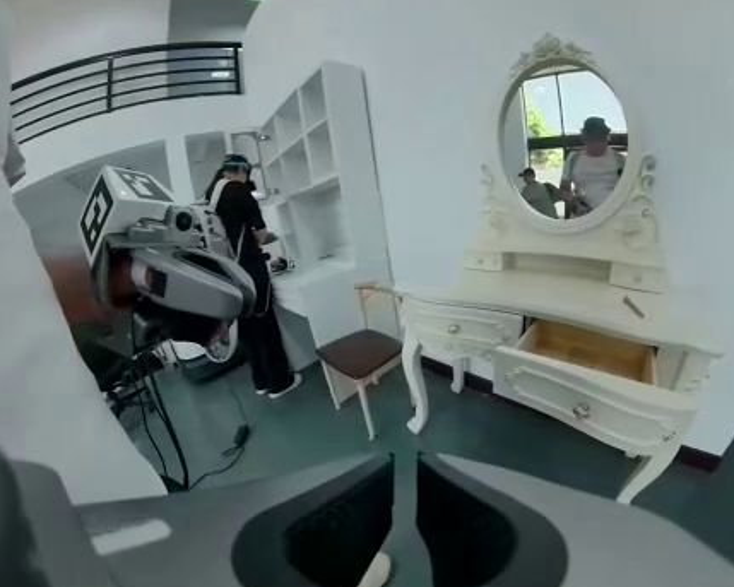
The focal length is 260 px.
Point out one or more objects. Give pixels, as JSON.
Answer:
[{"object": "oval mirror", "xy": [567, 122]}]

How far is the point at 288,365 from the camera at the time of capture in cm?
169.2

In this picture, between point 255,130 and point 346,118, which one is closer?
point 346,118

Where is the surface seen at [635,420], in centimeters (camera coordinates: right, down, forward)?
(45.3, 20.1, 26.2)

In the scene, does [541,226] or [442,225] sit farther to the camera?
[442,225]

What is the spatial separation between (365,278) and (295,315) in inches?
24.33

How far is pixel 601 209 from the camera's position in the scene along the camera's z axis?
0.65 metres

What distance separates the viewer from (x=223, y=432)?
1362mm

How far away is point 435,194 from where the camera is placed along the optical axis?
1.19 meters

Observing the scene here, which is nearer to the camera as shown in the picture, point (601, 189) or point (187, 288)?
point (187, 288)

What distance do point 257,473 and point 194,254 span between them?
1327mm

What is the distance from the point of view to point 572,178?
29.35 inches

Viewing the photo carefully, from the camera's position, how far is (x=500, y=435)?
101.5cm

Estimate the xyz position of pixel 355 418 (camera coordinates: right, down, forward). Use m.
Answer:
(-0.081, 0.684, 1.327)

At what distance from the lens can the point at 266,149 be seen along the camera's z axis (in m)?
1.87

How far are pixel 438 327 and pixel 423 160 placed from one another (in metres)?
0.85

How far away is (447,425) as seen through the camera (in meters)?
1.16

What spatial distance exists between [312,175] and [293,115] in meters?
0.54
